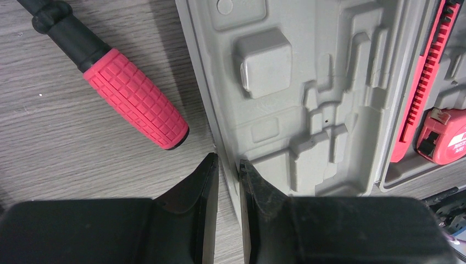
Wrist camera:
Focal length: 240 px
[request] Once the picture is rotated 180 degrees, which would have the larger top-origin y pixel value, the red-handled screwdriver at (x=120, y=82) or the tape measure at (x=440, y=146)?
1) the tape measure
2) the red-handled screwdriver
[reply] 2
[request] Drag the red-handled screwdriver at (x=120, y=82) horizontally toward the nearest side edge of the frame. Which of its sides is at the back, right or left?
1) right
2) left
[reply] 1
[request] If the tape measure at (x=440, y=146) should be pushed toward the red-handled screwdriver at (x=120, y=82), do the fingers go on its left or right side in the camera image?
1) left
2) right
[reply] 2
[request] Suppose I mirror this picture across its horizontal axis. Would the tape measure at (x=440, y=146) then appear on the left or right?
1) right
2) left
[reply] 1
[request] When painting this scene from back to front, would the red-handled screwdriver at (x=120, y=82) be painted before the tape measure at (x=440, y=146)?
1) yes
2) no
[reply] 2
